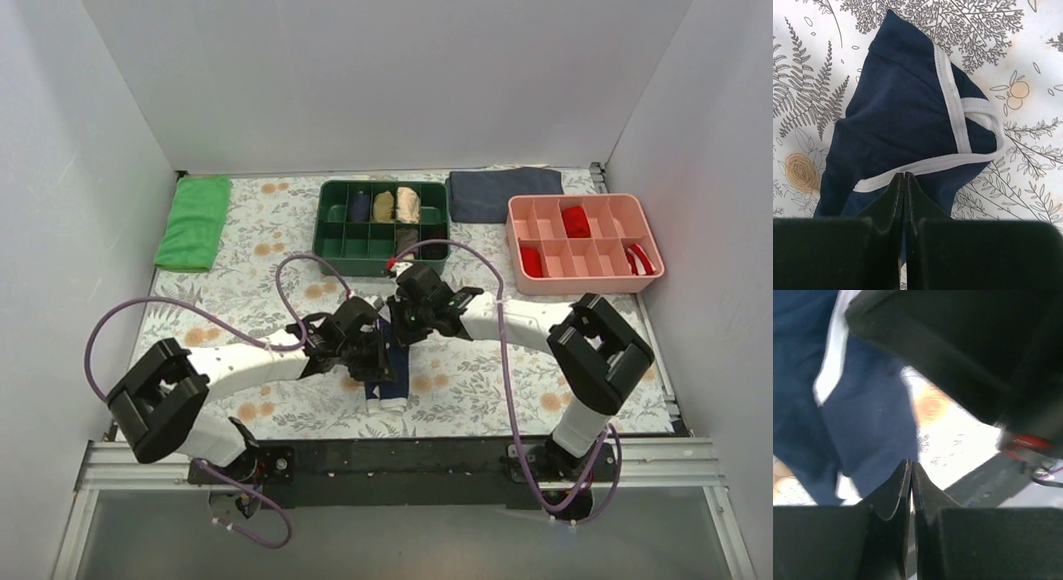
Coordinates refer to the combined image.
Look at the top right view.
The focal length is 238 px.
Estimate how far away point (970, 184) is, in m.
0.16
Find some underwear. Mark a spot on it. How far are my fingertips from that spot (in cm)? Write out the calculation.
Where the fingertips would meet: at (904, 178), depth: about 14.9 cm
Underwear: at (900, 121), depth: about 15.5 cm
Forward = object depth - fingertip depth = 15.5 - 14.9 = 0.6 cm
Right of the fingertips: about -0.3 cm
Down from the fingertips: about -3.6 cm
Distance = sqrt(forward^2 + right^2 + down^2) = sqrt(0.6^2 + (-0.3)^2 + (-3.6)^2) = 3.7 cm
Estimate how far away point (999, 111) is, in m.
0.14
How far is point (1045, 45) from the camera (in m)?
0.13
